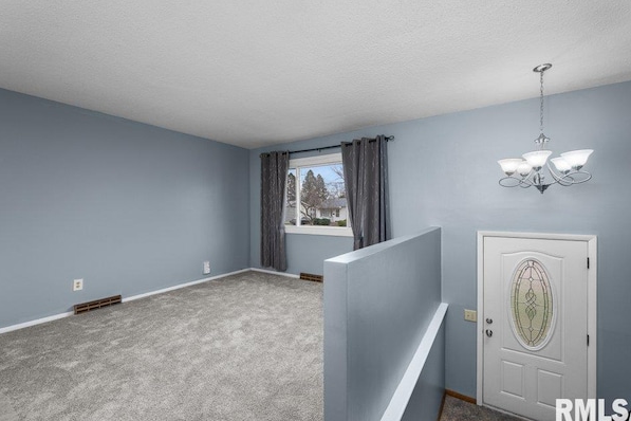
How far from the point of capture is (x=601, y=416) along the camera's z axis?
8.34ft

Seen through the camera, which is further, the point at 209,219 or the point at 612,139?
the point at 209,219

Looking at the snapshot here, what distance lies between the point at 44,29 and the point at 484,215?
4.01 metres

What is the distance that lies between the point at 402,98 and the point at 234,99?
176 centimetres

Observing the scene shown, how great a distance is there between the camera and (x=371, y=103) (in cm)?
292

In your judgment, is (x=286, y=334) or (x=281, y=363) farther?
(x=286, y=334)

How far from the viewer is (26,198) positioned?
9.10 ft

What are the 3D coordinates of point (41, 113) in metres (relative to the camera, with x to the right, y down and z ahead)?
(-2.85, -1.01, 2.85)

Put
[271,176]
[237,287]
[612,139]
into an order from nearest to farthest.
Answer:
[612,139] < [237,287] < [271,176]

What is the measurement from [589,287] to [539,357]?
87cm

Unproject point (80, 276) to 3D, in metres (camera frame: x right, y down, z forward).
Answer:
(-2.66, 0.75, 3.12)

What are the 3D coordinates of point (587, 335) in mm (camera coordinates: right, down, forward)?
(2596, 1195, 2588)

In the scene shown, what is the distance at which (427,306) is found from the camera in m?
2.61

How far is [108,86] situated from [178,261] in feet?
7.99

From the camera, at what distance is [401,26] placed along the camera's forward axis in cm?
167

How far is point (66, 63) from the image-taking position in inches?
84.4

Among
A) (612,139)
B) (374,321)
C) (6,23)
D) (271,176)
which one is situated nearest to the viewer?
(374,321)

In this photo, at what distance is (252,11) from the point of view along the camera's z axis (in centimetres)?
155

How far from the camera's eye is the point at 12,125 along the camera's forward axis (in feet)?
8.79

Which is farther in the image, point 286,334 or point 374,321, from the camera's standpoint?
point 286,334

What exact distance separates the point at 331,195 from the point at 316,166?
55 centimetres

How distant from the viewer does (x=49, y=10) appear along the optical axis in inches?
61.1

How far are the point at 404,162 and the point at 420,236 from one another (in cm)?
155
